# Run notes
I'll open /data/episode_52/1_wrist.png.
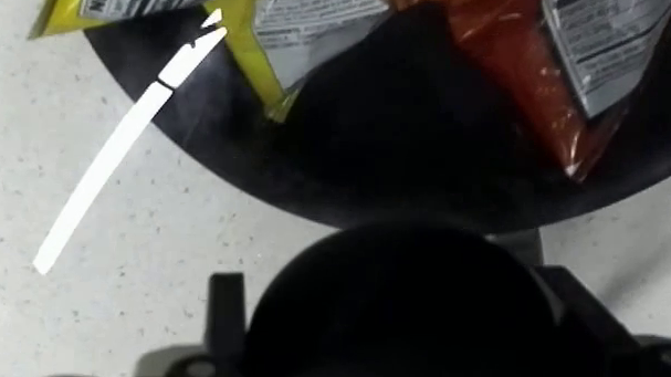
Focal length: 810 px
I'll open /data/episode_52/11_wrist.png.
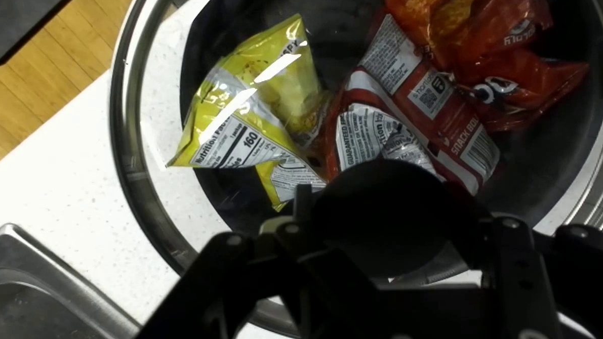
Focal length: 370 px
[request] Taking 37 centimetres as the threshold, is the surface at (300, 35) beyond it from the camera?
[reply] no
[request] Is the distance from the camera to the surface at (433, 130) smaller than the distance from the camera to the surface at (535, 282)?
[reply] no
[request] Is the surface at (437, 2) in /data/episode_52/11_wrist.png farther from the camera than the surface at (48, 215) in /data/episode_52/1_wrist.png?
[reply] no
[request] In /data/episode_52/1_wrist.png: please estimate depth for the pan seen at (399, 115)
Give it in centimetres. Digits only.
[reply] 33.0
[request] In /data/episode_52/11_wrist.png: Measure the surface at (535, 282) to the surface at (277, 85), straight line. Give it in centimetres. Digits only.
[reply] 17.0
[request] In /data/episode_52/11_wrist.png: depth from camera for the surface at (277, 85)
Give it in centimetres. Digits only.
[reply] 22.0
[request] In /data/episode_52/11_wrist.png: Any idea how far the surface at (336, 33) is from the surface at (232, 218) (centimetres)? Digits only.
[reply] 15.9
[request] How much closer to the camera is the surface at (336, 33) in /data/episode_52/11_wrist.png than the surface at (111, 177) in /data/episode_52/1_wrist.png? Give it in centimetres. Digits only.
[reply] 6.2
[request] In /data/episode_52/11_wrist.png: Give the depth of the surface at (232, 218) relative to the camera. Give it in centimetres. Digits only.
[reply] 27.7
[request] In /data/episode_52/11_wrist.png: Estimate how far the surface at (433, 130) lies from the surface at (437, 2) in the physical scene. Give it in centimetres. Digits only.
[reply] 7.9
